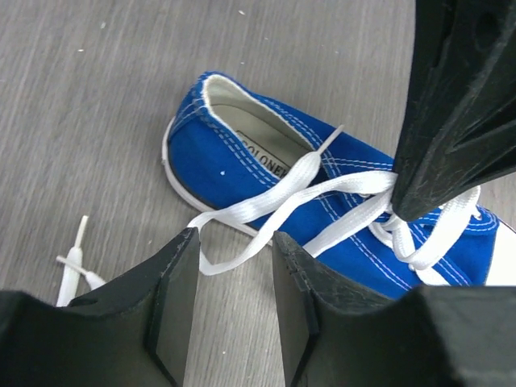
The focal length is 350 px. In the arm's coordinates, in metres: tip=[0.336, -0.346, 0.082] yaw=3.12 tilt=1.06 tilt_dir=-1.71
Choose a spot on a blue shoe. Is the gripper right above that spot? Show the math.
Blue shoe: at (236, 177)
Going straight down, the gripper lands at: (213, 243)
Offset right in the picture ≈ 0.003 m
Offset up in the picture ≈ 0.028 m
Picture right, in the arm's axes = (cos(yaw), sin(yaw)) = (cos(3.12), sin(3.12)) = (-1.000, 0.022)
Picture up, in the arm's axes = (-sin(yaw), cos(yaw)) = (-0.022, -1.000)
Move = offset right × picture right + offset up × picture up = 0.003 × (-1.000, 0.022) + 0.028 × (-0.022, -1.000) = (-0.004, -0.028) m
Goal = tip + move = (0.336, -0.346) + (-0.004, -0.028) = (0.332, -0.374) m
Distance to move = √((-0.004)² + (-0.028)²) = 0.028 m
Lined up (within 0.02 m)? 0.028 ≥ 0.02, so no
